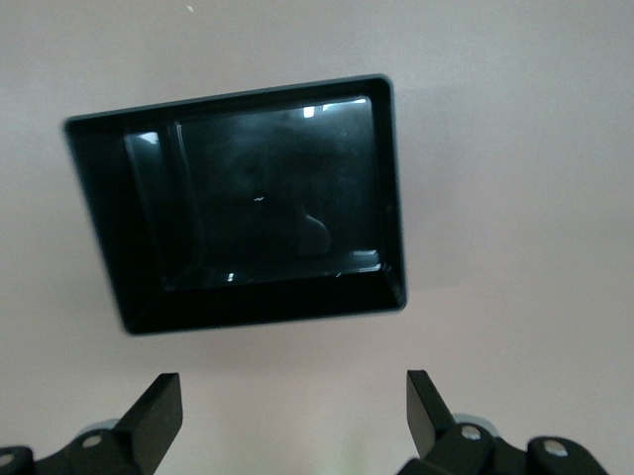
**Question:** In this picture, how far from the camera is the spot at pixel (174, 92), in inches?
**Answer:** Approx. 17.8 inches.

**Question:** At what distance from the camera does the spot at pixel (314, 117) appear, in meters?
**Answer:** Approx. 0.451 meters.

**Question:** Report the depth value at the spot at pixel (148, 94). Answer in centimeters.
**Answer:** Approx. 45.4 centimeters.

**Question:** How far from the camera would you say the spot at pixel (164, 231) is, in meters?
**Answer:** Approx. 0.505 meters.

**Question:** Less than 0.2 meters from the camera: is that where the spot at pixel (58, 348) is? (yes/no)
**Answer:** No.

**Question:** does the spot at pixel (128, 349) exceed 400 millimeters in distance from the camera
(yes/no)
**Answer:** Yes.

